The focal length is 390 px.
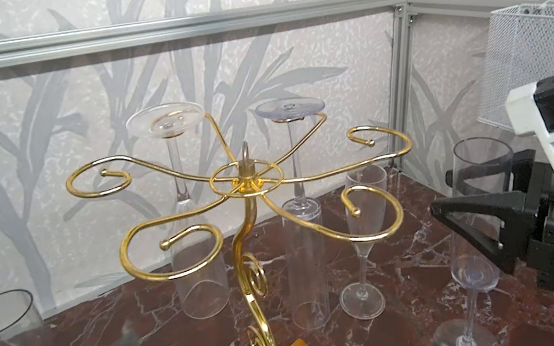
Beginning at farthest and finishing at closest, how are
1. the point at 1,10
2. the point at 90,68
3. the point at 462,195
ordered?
the point at 90,68
the point at 1,10
the point at 462,195

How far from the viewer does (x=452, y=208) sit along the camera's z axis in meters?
0.348

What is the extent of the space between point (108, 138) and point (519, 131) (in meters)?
0.574

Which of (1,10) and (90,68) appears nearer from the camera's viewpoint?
(1,10)

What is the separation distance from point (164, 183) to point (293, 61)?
336 mm

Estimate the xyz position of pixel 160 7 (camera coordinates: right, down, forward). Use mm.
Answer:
(-185, -249, 606)

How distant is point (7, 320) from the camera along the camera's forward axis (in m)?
0.326

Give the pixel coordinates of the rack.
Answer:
(242, 252)

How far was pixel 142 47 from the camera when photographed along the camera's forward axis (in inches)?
24.18

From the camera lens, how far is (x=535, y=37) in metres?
0.620

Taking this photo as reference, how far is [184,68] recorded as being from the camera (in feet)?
2.176

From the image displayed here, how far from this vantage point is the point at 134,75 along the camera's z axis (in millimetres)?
623

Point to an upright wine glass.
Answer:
(475, 276)

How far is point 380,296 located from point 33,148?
56.8 centimetres

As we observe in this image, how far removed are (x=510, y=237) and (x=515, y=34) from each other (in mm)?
459

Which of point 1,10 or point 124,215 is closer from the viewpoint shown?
point 1,10

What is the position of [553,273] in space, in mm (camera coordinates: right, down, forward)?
(209, 70, 299)

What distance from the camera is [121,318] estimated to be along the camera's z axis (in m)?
0.627

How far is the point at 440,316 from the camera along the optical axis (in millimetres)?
586
